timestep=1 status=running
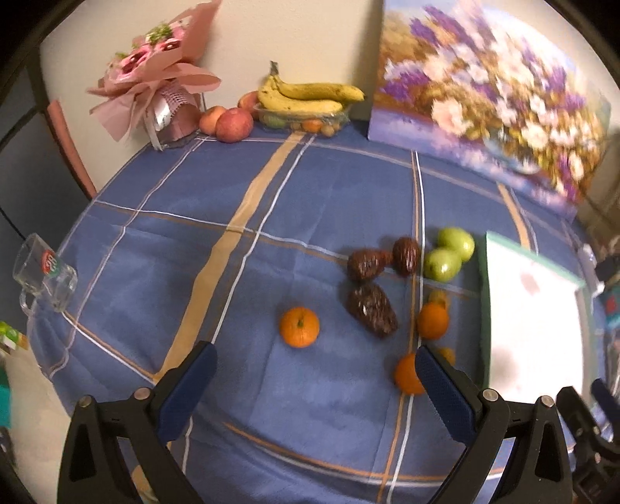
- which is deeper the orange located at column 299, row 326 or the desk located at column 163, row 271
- the desk
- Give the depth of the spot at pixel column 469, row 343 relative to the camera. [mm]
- ~210 millimeters
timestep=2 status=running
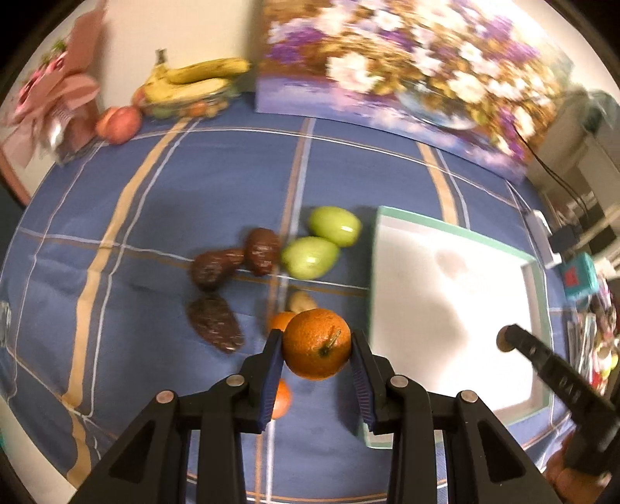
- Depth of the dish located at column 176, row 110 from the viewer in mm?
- ~297 millimeters
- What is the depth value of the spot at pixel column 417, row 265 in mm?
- ~245 millimeters
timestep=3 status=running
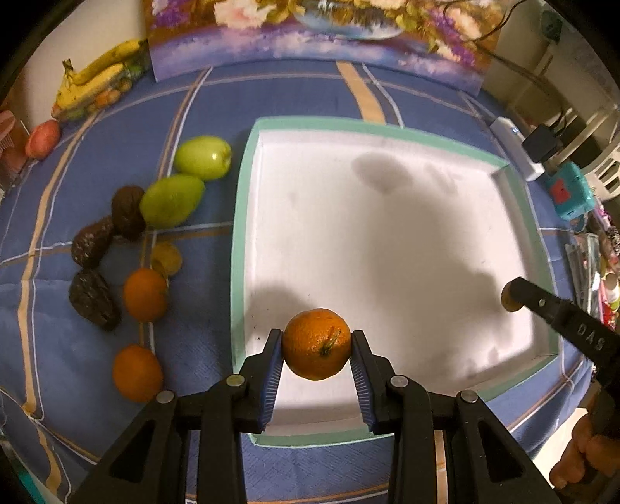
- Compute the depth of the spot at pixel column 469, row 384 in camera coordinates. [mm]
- ~147 millimeters
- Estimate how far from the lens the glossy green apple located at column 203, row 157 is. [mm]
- ~148 millimeters
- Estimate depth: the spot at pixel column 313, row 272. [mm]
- ~160 millimeters
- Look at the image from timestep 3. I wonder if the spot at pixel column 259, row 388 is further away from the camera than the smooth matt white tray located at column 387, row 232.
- nope
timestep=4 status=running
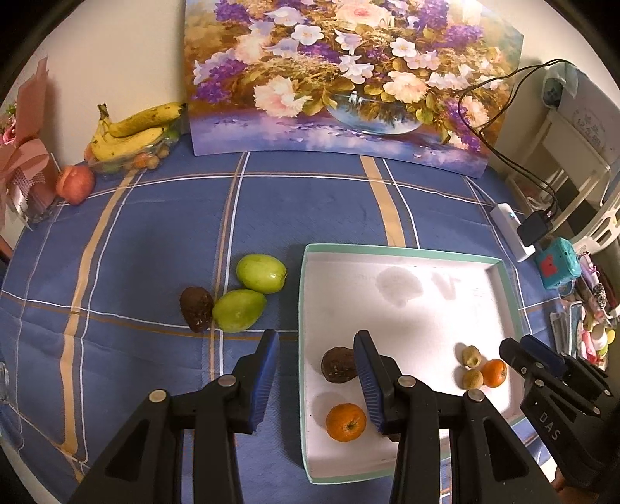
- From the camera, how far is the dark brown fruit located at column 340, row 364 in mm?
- ~190 millimeters
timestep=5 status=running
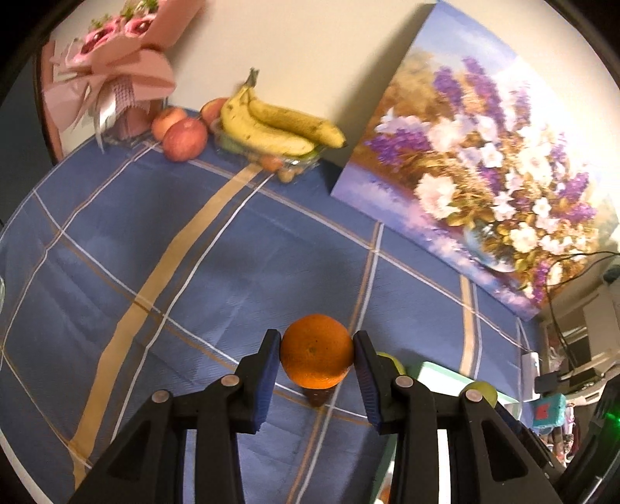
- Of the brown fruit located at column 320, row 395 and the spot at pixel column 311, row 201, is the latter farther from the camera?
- yep
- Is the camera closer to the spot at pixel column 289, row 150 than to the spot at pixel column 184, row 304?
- nope
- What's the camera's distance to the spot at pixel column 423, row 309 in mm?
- ~318 millimeters
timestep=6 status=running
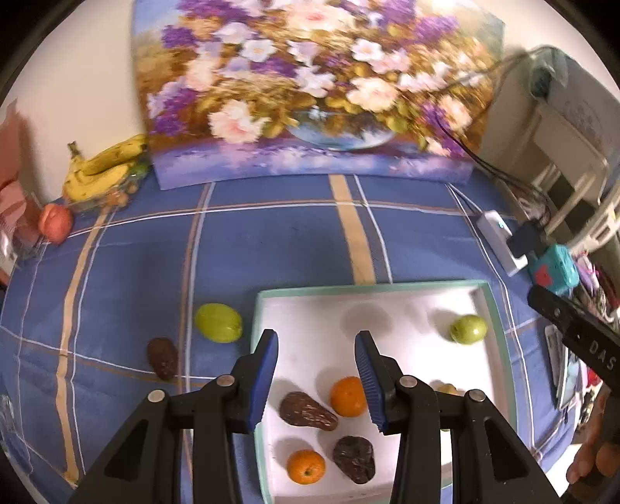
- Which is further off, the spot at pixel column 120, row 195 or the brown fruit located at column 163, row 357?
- the spot at pixel column 120, row 195
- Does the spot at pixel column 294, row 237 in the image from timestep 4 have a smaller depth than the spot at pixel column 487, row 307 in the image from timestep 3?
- nope
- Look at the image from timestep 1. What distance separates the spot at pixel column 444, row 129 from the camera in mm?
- ~338 millimeters
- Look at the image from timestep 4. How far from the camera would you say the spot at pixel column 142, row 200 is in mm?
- ~282 millimeters
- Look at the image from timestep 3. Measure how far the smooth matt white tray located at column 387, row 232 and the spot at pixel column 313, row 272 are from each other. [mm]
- ~66 millimeters
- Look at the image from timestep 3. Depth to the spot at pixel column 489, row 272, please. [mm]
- ~176 millimeters
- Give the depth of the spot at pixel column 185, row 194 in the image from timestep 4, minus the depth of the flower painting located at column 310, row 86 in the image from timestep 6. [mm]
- 42 millimeters
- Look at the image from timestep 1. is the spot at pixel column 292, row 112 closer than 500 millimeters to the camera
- yep
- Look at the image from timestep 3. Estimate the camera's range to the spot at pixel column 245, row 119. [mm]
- ~193 millimeters
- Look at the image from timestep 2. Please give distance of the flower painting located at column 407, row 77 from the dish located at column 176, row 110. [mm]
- ~395 millimeters
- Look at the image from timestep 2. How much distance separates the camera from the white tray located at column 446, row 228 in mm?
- ~248 millimeters
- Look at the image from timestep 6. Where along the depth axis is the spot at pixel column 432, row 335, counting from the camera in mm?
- ~245 millimeters
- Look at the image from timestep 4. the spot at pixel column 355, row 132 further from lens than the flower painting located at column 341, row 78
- yep
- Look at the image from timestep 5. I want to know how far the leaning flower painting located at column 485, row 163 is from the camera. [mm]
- ~261 millimeters
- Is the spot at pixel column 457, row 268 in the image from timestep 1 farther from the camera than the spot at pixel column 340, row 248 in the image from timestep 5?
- nope
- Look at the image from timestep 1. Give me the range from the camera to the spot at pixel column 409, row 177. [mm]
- ~337 millimeters
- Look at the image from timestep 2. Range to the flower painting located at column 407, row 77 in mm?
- ~261 millimeters
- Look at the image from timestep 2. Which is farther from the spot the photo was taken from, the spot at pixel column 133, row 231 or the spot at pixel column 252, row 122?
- the spot at pixel column 252, row 122
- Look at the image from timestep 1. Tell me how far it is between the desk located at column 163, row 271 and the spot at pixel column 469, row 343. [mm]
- ~361 millimeters
